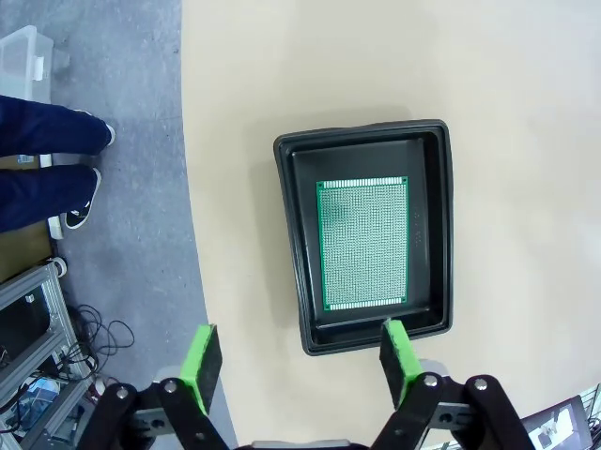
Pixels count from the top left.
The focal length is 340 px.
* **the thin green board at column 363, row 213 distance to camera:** 28.6 cm
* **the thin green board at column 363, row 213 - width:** 7.9 cm
